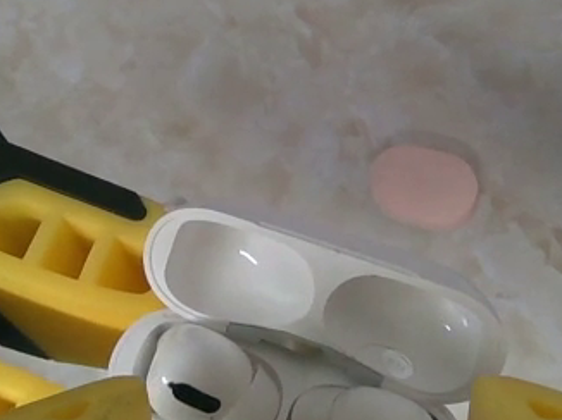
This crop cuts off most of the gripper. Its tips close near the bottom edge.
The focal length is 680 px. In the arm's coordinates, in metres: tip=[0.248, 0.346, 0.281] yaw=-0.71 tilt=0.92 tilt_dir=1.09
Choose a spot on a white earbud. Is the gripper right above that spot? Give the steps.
White earbud: pixel (207, 386)
Where the gripper would land: (327, 414)
Error right in the image ≈ -0.016 m
Error up in the image ≈ 0.003 m
Image right, in the arm's axes = (cos(yaw), sin(yaw)) = (cos(-0.71), sin(-0.71)) = (0.758, -0.652)
Image up, in the arm's axes = (-sin(yaw), cos(yaw)) = (0.652, 0.758)
Move = error right · image right + error up · image up = -0.016 · (0.758, -0.652) + 0.003 · (0.652, 0.758) = (-0.010, 0.013) m
Target = tip + move = (0.248, 0.346) + (-0.010, 0.013) = (0.238, 0.359) m
Length of the move = √((-0.010)² + 0.013²) = 0.016 m
Lined up (within 0.02 m)? 0.016 < 0.02, so yes
